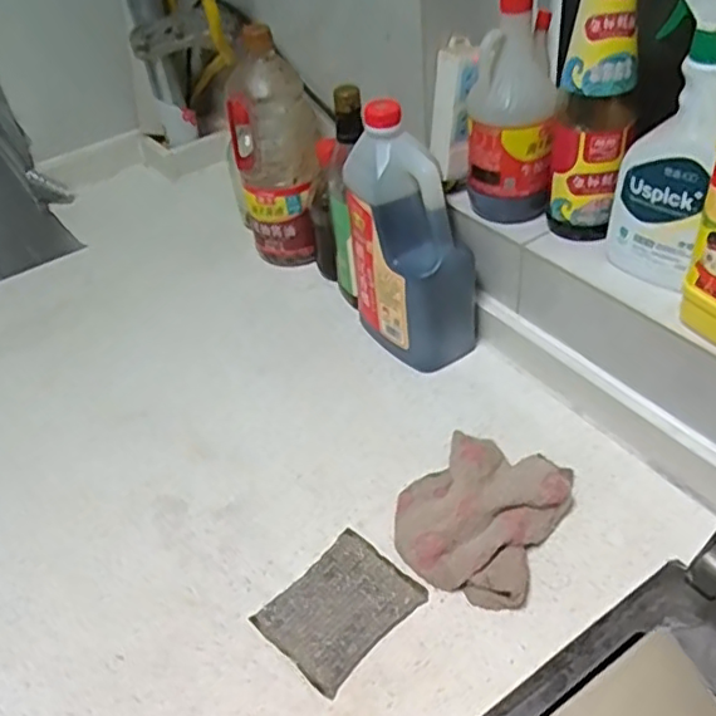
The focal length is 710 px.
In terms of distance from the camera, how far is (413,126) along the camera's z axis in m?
0.753

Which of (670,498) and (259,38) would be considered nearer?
(670,498)

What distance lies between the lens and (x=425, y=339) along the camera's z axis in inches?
29.74

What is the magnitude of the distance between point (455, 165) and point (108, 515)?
50.0cm

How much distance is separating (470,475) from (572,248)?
251 millimetres

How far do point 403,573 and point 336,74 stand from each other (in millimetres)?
730

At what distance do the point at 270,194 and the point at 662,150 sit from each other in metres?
0.490

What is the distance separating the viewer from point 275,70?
86.1cm

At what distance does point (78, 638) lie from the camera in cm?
59.1

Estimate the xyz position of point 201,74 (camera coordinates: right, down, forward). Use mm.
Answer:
(-280, -507, 1272)

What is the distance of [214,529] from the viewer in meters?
0.656

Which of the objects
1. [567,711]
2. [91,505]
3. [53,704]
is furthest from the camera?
[91,505]

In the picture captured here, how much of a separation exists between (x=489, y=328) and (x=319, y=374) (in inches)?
7.83

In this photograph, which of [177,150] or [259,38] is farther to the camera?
[177,150]

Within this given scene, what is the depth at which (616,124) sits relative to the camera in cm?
62.6

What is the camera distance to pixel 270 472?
0.694 metres

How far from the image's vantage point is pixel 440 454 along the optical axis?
68.0 centimetres

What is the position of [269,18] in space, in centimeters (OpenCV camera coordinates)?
(-12.0, -46.2, 96.6)

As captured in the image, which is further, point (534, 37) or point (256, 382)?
point (256, 382)

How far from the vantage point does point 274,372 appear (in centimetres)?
81.7

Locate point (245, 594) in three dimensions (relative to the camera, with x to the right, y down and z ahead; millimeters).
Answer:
(-95, 200, 602)

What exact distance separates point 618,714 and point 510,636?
11.9 centimetres

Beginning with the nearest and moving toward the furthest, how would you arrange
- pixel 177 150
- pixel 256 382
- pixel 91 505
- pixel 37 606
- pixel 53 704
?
1. pixel 53 704
2. pixel 37 606
3. pixel 91 505
4. pixel 256 382
5. pixel 177 150
